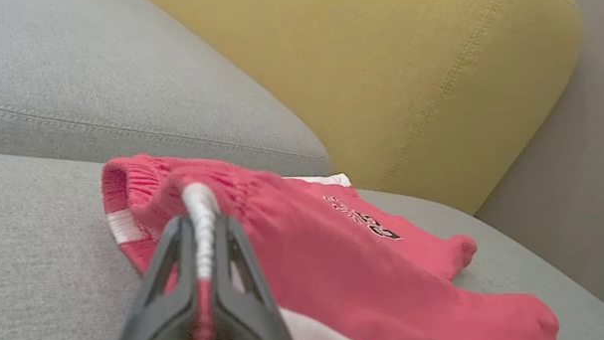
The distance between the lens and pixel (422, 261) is 358 millimetres.
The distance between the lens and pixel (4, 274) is 171 millimetres.
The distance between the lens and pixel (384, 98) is 751 millimetres.
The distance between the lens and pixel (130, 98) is 509 millimetres.
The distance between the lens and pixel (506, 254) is 568 millimetres.
